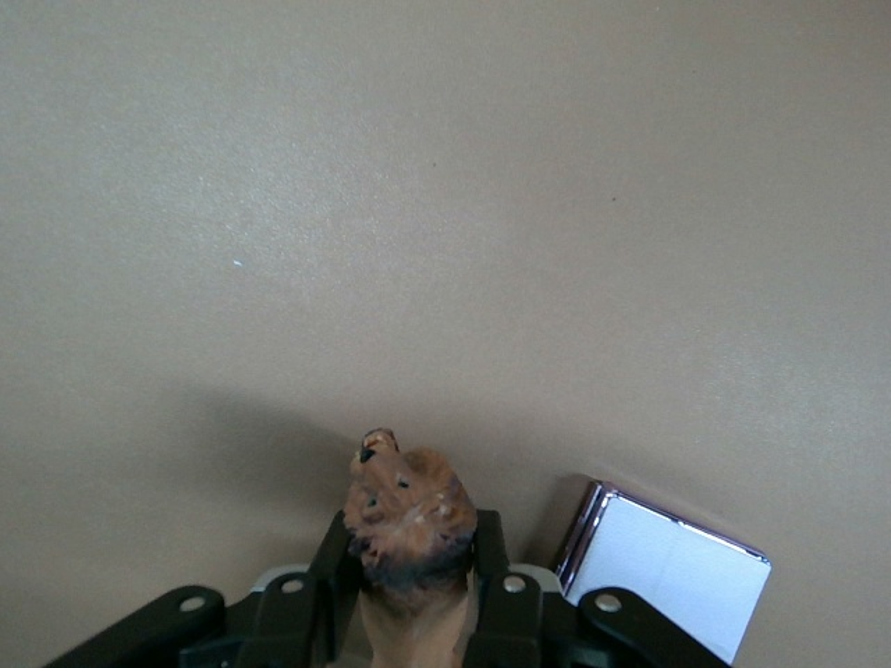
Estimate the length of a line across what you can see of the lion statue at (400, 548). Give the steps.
Real span ≈ 3.0 cm
Opposite edges: (348, 548), (471, 548)
Apparent span = 471 - 348 = 123 px
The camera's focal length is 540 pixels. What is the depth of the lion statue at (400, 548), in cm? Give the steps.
Depth = focal length * real span / apparent span = 540 * 3.0 / 123 = 13.2 cm
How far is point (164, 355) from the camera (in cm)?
17.7
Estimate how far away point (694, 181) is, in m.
0.202
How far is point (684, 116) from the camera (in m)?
0.200
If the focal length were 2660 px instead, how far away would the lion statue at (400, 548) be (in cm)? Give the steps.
Depth = focal length * real span / apparent span = 2660 * 3.0 / 123 = 64.9 cm
